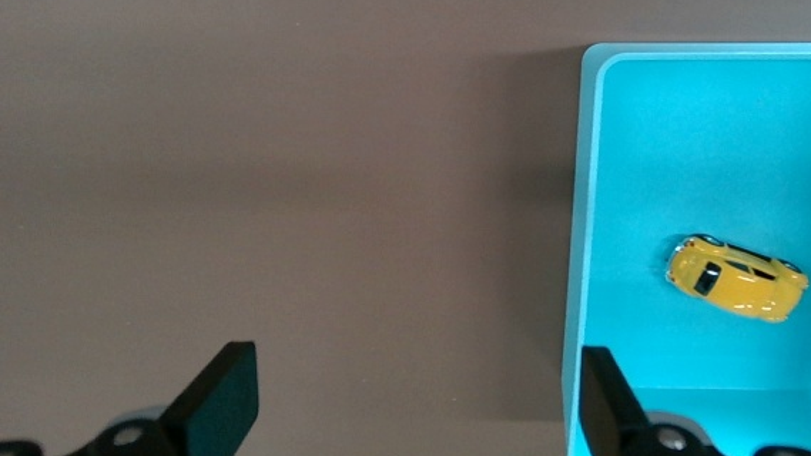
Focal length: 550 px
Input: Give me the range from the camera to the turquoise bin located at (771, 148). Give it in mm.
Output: Around 405 mm.
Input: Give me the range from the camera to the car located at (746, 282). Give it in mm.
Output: Around 406 mm.
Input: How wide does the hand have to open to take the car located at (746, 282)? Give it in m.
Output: Around 0.048 m.
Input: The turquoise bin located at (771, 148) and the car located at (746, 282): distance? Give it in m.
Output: Around 0.101 m.
